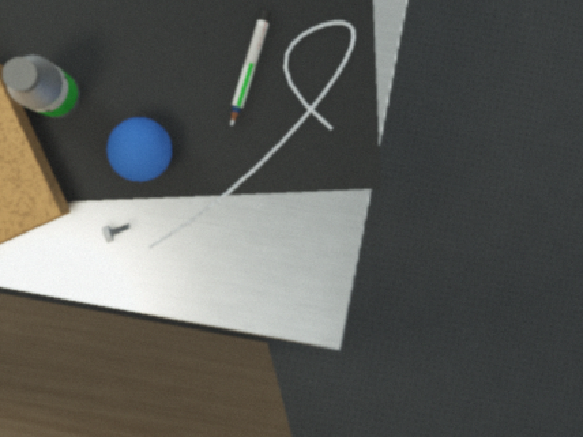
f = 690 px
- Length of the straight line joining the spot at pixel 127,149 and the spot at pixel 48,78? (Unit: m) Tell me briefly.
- approx 0.10 metres
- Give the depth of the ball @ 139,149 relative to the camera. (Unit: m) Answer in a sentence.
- I'd say 0.68 metres.
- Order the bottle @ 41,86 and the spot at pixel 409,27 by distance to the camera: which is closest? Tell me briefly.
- The bottle @ 41,86.
